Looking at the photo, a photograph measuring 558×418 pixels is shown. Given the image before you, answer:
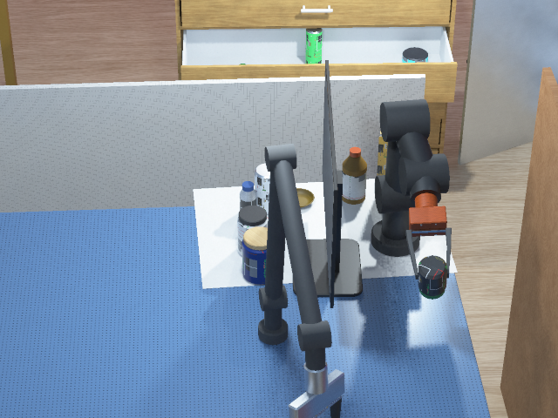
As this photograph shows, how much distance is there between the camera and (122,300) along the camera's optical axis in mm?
3469

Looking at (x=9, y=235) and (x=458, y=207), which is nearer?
(x=9, y=235)

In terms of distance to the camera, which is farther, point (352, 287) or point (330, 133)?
point (352, 287)

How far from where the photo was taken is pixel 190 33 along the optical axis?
4752 millimetres

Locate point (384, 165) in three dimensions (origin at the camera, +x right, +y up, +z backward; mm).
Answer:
(274, 114, -3729)

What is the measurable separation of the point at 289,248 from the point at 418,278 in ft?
1.595

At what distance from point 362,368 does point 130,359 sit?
531 mm

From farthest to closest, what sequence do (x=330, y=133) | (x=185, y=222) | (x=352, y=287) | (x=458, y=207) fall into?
(x=458, y=207)
(x=185, y=222)
(x=352, y=287)
(x=330, y=133)

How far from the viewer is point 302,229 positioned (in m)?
2.894

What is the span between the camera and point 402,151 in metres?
3.404

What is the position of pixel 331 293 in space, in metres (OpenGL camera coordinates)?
(0.119, -0.193, -3.263)

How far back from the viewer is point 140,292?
11.466 feet

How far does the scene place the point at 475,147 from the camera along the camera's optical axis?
5.160 m

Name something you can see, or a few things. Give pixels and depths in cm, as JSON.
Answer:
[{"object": "bottle", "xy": [354, 178], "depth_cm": 373.1}, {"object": "monitor", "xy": [344, 246], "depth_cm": 362.3}]

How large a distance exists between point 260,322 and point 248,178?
0.873 meters

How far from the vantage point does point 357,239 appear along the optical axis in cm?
366.5

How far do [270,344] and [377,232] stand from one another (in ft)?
1.547

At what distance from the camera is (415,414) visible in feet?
10.388
